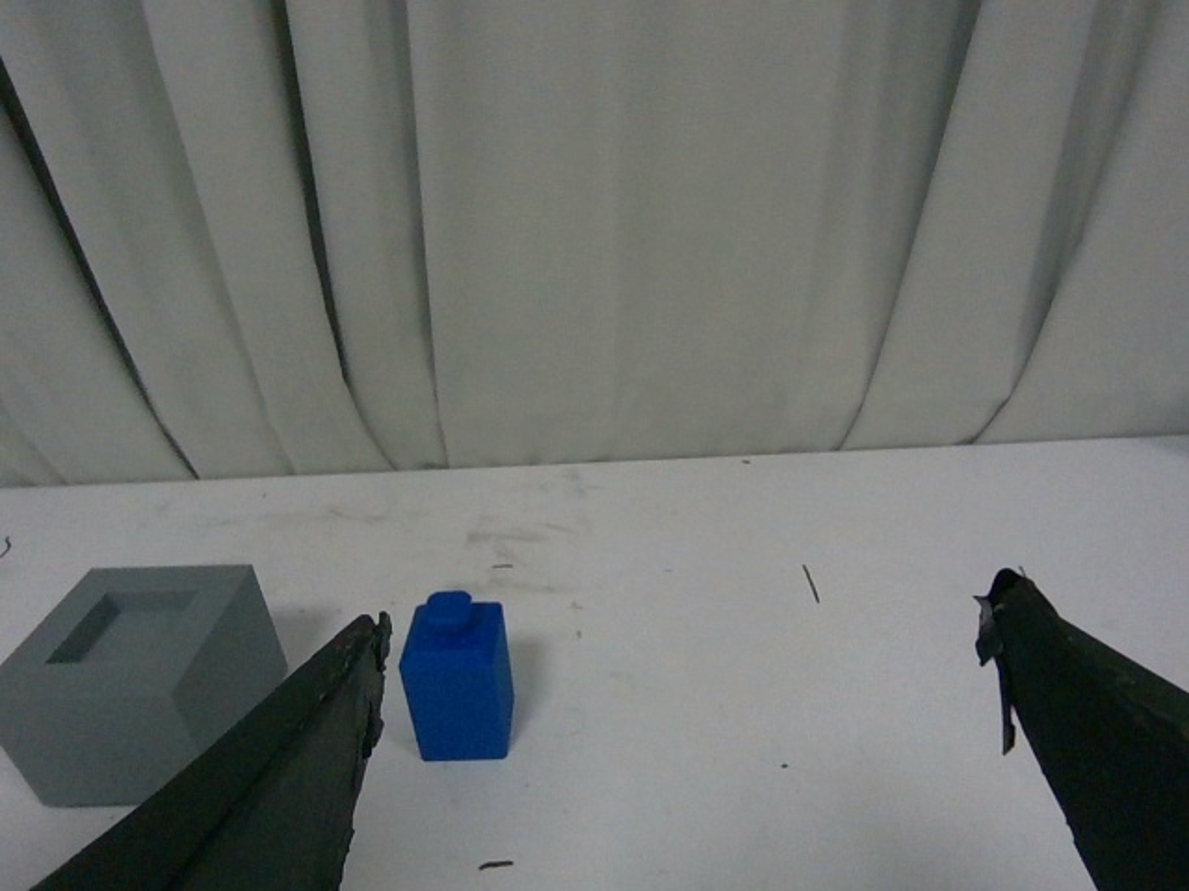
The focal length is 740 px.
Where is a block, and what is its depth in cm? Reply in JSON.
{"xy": [456, 667], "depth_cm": 34.5}
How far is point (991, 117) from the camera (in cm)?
45.6
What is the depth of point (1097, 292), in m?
0.534
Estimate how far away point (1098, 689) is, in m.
0.079
